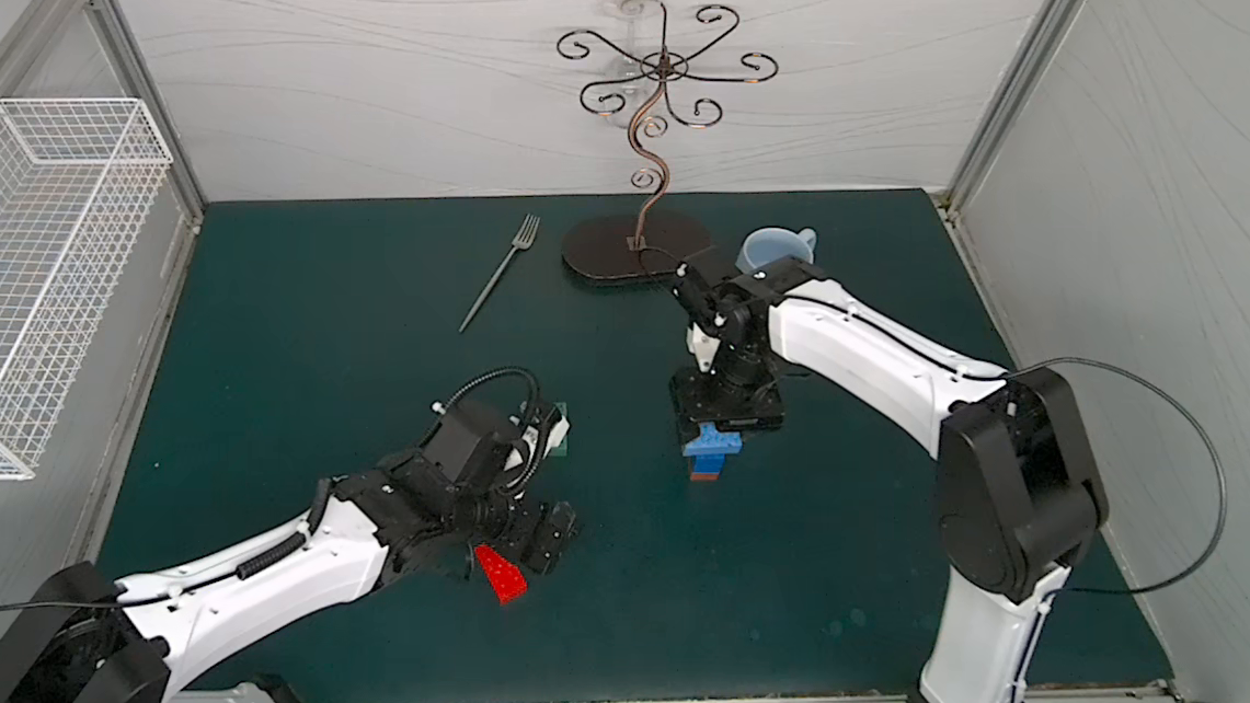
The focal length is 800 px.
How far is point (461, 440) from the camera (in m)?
0.653
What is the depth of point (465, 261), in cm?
115.2
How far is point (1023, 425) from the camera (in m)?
0.551
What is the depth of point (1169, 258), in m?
0.851
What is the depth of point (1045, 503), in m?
0.514
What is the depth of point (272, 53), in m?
1.058
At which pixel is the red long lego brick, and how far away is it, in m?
(508, 582), 0.856 m
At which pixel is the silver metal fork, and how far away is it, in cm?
(530, 226), 119.0 cm
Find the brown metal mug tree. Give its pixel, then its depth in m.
(620, 248), 1.169 m
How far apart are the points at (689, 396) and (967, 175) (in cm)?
68.9
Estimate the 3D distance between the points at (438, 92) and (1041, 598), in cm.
89.8
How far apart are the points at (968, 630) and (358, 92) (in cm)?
94.2
